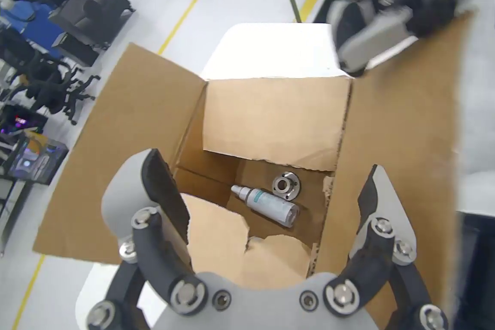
**What's the distance between the white spray bottle located at (266, 202) and the metal flange located at (285, 185)? (in cm) A rough figure will do.**
5 cm

**will need to grip the white spray bottle located at (266, 202), how wide is it
(in cm) A rough figure will do.**
4 cm

**i need the depth for the metal flange located at (285, 185)
(in cm) A rough figure will do.**
38 cm

**How far into the scene is the white spray bottle located at (266, 202), counting from the camera? (in cm) A rough figure will do.**
36 cm

